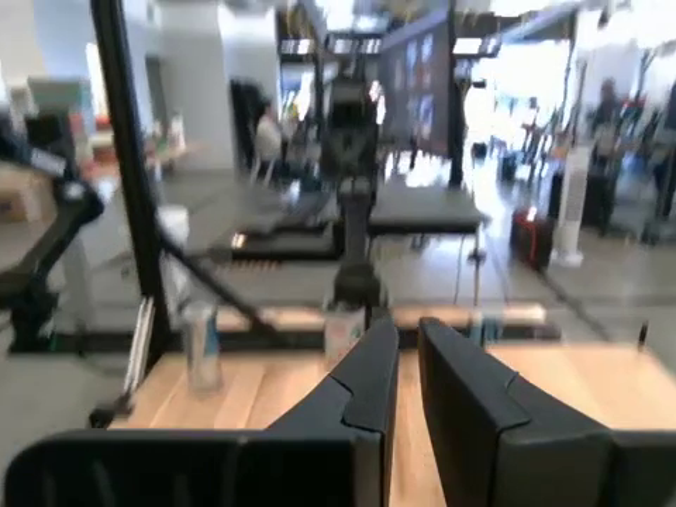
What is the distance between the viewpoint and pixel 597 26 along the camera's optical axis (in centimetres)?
444.6

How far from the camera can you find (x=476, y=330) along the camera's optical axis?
65.3 centimetres

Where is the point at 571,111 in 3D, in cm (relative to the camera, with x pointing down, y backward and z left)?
(-149.4, -468.6, -246.1)

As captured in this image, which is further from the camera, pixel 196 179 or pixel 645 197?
pixel 196 179

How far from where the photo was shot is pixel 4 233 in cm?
469.1

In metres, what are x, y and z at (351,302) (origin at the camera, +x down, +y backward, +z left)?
(0.085, -0.801, -0.025)

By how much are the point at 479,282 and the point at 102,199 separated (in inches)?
106.60

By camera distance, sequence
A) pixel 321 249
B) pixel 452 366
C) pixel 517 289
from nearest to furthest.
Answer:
pixel 452 366 < pixel 321 249 < pixel 517 289

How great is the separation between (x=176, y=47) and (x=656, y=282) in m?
5.301

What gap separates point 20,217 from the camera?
15.826 ft

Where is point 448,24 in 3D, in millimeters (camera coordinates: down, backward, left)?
(-536, -1061, -260)

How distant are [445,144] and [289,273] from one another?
8.382 ft

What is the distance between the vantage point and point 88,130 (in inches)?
94.37

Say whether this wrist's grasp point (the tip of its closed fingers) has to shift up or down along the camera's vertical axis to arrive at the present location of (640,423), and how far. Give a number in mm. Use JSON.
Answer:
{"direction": "down", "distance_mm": 144}

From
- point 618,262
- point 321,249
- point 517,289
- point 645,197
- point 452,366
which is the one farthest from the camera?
point 645,197

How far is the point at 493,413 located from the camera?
6.3 cm

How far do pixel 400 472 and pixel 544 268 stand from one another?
3312 millimetres

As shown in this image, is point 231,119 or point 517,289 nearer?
point 517,289

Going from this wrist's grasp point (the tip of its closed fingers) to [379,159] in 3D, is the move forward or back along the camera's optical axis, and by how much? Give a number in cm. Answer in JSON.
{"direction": "forward", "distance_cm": 51.5}

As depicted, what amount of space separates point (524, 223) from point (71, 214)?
3333mm

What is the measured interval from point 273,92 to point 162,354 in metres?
4.962

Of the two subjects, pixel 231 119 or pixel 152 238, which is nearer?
pixel 152 238

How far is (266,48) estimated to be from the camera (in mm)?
5243

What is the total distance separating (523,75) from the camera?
478.7 cm

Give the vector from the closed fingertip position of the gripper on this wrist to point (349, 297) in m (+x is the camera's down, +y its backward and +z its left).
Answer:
(0.058, -0.690, -0.004)

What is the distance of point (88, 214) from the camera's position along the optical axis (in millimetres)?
987

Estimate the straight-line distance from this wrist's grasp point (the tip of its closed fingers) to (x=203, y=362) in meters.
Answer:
0.662
